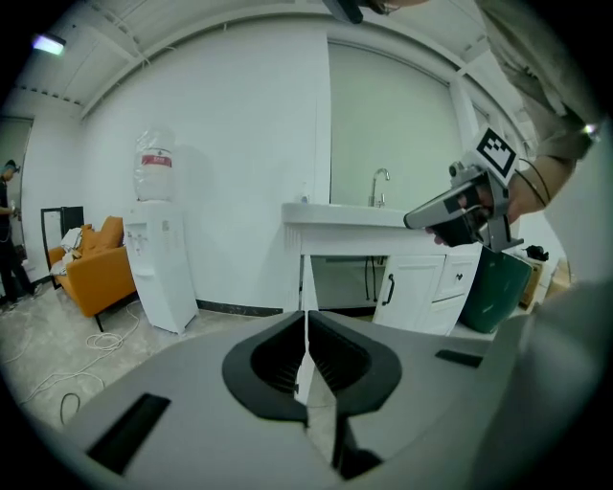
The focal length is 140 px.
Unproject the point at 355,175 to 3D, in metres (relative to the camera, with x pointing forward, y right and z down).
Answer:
(0.980, 0.360, -0.498)

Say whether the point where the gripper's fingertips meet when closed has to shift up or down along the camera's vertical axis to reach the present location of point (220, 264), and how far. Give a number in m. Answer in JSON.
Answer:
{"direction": "down", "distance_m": 0.098}

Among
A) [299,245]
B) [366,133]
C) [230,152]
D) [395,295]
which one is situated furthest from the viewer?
[366,133]

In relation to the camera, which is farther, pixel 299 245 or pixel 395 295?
pixel 395 295

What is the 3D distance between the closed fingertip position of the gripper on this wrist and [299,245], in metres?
0.301

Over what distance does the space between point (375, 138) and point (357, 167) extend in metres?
0.314

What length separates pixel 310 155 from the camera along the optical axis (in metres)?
0.795

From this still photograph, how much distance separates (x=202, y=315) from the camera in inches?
36.83

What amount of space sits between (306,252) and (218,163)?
0.859 m

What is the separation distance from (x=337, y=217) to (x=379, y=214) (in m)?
0.125

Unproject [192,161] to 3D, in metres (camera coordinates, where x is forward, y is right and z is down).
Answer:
(0.756, -0.775, -0.558)

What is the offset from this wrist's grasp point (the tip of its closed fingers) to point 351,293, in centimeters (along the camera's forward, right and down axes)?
(96.0, 33.6, 34.1)

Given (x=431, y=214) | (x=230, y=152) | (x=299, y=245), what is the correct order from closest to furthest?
(x=431, y=214)
(x=299, y=245)
(x=230, y=152)

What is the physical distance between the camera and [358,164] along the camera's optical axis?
963 mm

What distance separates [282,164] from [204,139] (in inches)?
23.28

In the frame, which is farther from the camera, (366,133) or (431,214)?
(366,133)

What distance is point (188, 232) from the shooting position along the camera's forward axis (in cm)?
85.4

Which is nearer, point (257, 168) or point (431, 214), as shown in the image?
point (431, 214)

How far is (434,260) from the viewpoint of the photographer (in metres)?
0.460

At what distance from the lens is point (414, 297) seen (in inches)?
19.29

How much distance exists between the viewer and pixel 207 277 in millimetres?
931

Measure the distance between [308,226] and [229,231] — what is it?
694 mm

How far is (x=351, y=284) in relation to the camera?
1.063 meters

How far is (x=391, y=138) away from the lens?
92.5cm

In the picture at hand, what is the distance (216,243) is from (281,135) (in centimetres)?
81.1

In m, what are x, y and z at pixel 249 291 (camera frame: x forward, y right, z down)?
(0.968, -0.411, 0.348)

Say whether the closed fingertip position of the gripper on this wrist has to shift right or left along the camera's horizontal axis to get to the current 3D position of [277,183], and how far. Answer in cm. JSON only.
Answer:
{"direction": "left", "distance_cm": 18.6}
